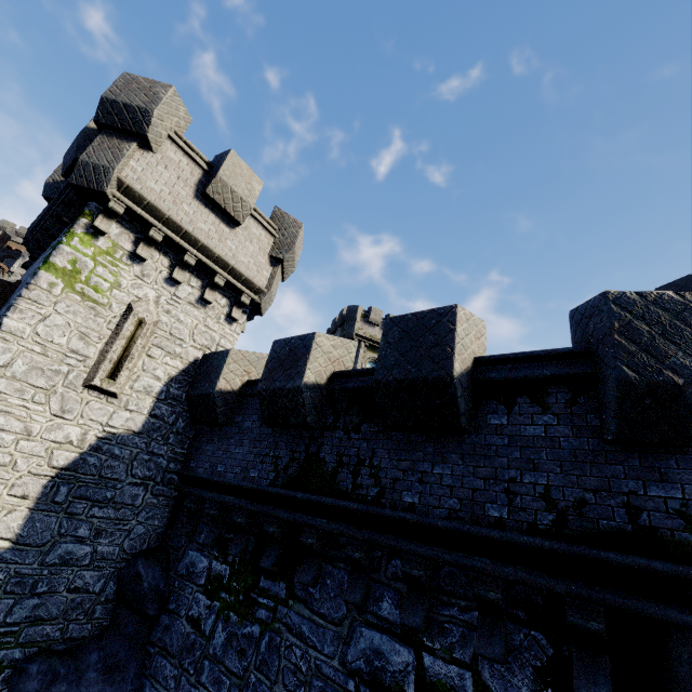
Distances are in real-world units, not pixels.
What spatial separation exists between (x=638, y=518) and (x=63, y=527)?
9699 mm

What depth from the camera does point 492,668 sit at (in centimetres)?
412

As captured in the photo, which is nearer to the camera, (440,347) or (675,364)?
(675,364)

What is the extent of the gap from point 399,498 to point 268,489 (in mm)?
2858

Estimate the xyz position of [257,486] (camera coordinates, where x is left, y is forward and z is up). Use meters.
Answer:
(1.79, 7.03, -2.84)

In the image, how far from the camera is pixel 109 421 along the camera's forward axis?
313 inches

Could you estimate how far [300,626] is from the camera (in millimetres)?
5723

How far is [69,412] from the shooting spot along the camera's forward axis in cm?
740

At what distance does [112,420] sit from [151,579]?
367cm

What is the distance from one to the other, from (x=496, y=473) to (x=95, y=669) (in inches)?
347

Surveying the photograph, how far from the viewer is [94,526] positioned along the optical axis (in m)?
7.50

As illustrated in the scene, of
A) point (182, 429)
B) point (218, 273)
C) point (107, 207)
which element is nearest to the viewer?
point (107, 207)

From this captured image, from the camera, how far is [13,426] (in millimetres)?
6688

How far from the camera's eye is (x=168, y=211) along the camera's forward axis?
916 cm

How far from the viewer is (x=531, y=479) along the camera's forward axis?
4.36 metres

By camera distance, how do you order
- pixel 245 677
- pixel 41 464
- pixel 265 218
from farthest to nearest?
pixel 265 218, pixel 41 464, pixel 245 677

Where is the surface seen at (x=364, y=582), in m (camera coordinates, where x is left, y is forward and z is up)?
(-0.29, 5.31, -3.63)

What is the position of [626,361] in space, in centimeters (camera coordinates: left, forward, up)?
(-320, 395, -18)

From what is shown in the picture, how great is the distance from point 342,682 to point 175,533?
5.64 metres

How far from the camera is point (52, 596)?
683 cm

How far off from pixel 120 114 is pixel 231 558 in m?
10.8

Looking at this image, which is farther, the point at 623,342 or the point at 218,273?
the point at 218,273
